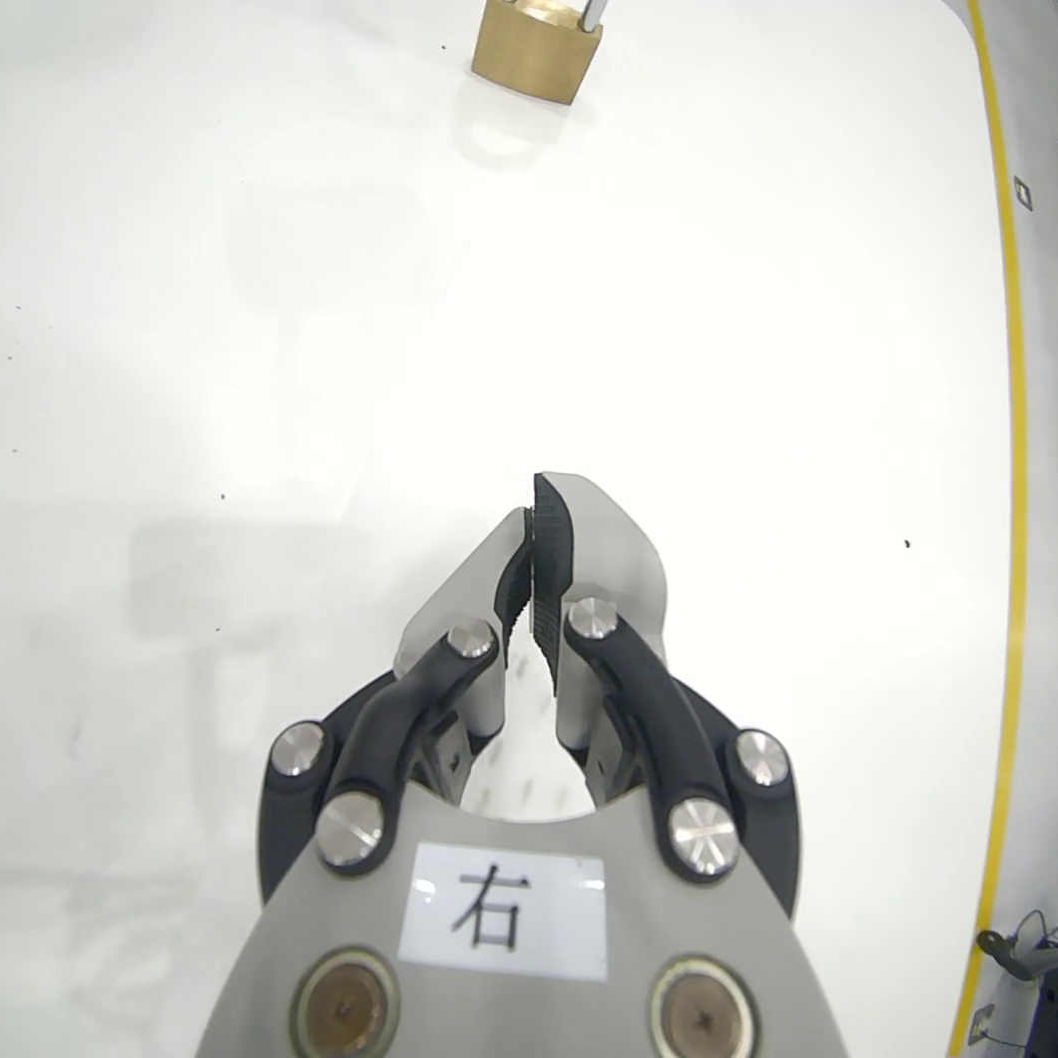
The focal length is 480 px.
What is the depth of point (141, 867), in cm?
13.2
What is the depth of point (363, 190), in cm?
17.1
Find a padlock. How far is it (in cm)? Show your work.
Pixel: (533, 54)
Endpoints: (480, 26), (594, 55)
Size in the image = sqrt((594 - 480)^2 + (55 - 26)^2) = 118 px
True size ≈ 4.5 cm
Depth = focal length * true size / size in the image = 480 * 4.5 / 118 = 18.3 cm
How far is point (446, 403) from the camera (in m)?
0.171
